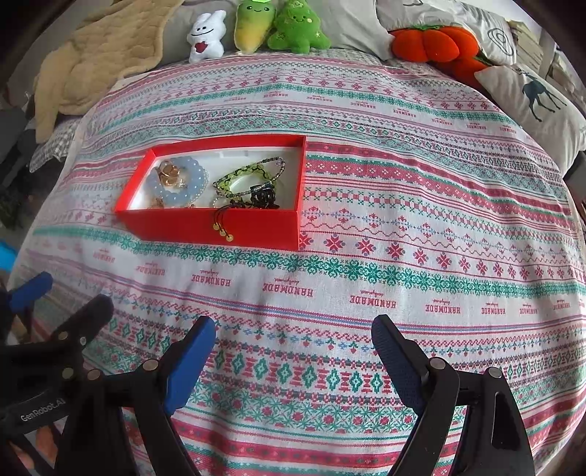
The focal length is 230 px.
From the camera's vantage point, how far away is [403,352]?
77 mm

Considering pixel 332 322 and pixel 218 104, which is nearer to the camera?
pixel 332 322

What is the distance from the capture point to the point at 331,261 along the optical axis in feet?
0.64

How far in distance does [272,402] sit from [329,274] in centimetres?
11.3

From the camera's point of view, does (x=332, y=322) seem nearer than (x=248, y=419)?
No

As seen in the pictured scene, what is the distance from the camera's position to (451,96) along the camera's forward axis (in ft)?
0.86

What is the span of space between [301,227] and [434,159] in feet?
0.73

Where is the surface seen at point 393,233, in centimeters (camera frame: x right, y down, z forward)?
(9.6, -2.4, 20.4)

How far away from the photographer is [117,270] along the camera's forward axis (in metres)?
0.19

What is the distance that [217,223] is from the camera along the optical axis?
0.550ft

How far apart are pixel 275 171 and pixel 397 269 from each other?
0.14 metres

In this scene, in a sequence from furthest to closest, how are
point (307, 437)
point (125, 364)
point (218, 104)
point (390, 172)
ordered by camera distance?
1. point (218, 104)
2. point (390, 172)
3. point (125, 364)
4. point (307, 437)

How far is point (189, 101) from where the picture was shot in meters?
0.32

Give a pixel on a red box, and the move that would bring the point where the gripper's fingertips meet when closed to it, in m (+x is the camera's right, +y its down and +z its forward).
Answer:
(220, 227), offset (-0.060, -0.060, 0.042)

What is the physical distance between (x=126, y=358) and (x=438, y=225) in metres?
0.34

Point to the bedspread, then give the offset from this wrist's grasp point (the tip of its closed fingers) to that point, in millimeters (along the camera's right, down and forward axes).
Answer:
[402,220], offset (108, -74, 78)

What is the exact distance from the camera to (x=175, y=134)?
0.27 metres

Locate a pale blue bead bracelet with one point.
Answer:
(175, 183)

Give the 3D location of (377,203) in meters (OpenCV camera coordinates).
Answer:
(0.087, -0.056, 0.220)

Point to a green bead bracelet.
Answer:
(245, 179)

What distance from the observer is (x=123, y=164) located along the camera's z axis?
251 mm
